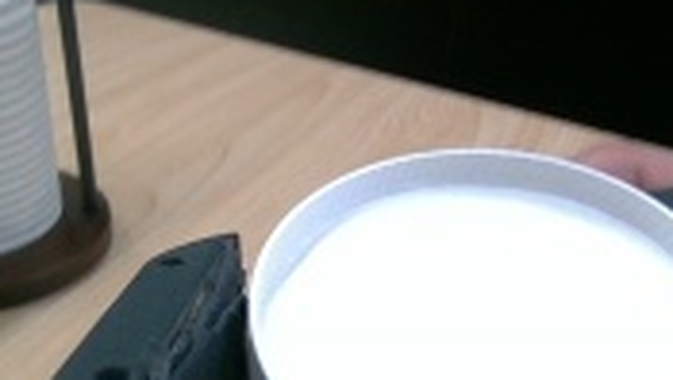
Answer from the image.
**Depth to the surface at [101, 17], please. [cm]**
About 65 cm.

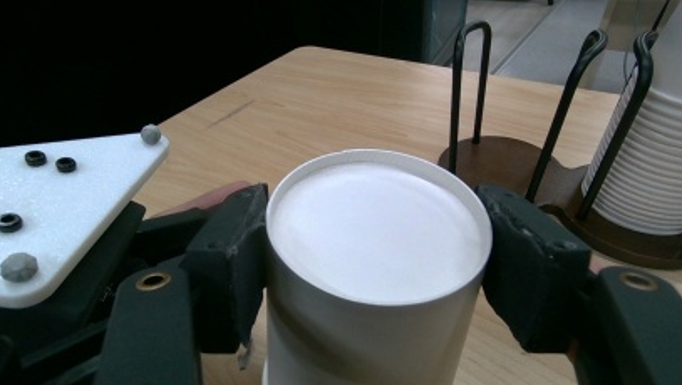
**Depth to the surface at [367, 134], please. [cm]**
About 41 cm.

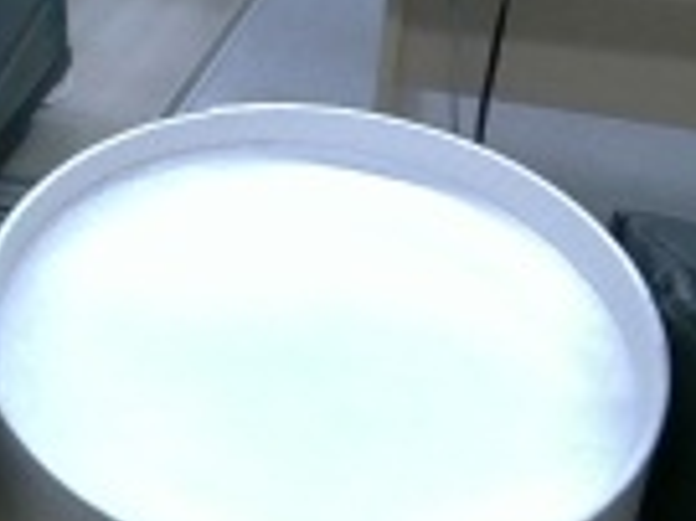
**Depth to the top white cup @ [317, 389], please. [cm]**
About 8 cm.

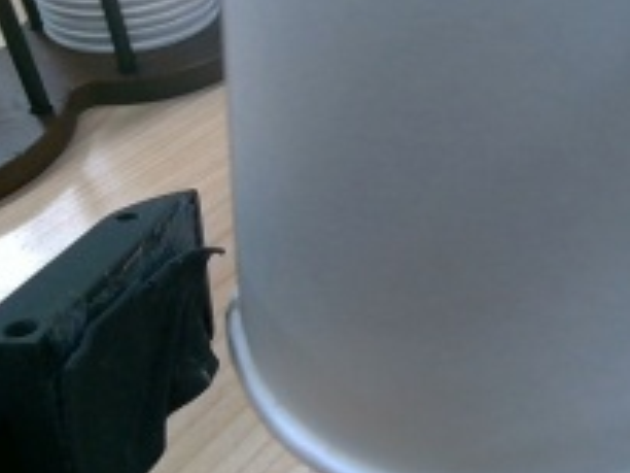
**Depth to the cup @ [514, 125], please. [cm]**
About 5 cm.

